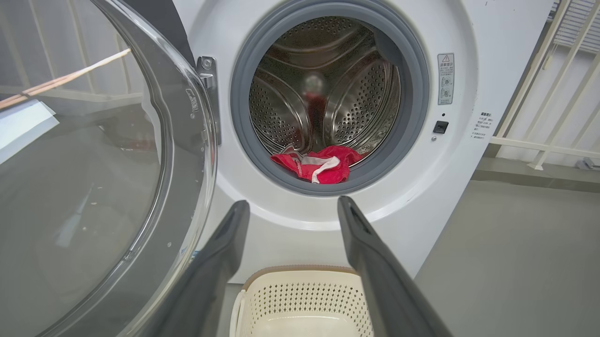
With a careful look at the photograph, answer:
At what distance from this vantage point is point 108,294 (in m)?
0.221

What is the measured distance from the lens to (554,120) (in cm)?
108.0

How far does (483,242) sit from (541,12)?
0.760 meters

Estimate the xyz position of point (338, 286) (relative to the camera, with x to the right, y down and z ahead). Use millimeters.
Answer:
(83, 262, 494)

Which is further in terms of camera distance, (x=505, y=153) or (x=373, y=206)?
(x=505, y=153)

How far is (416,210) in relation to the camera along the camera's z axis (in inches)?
17.79

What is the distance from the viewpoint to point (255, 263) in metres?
0.507

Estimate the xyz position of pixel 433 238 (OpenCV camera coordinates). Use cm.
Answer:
(28.5, 15.9, 49.0)

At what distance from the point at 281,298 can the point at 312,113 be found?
490mm

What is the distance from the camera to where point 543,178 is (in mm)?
1153

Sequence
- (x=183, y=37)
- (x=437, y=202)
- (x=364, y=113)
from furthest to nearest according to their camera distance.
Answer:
(x=364, y=113) → (x=437, y=202) → (x=183, y=37)

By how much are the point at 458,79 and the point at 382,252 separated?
393mm

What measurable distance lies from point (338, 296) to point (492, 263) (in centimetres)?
56.4

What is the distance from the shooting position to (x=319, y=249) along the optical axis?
1.619ft

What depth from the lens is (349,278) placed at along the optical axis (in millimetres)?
482

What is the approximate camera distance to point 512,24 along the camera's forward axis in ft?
0.998

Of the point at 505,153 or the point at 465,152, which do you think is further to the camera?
the point at 505,153

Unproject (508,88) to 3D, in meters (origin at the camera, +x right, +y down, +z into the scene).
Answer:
(0.325, -0.119, 0.346)

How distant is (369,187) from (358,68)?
35.1 centimetres

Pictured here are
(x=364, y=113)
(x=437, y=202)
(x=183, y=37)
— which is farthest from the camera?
(x=364, y=113)

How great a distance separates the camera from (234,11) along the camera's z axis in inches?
11.71

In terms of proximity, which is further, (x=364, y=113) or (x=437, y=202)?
(x=364, y=113)

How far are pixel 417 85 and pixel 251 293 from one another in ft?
1.536
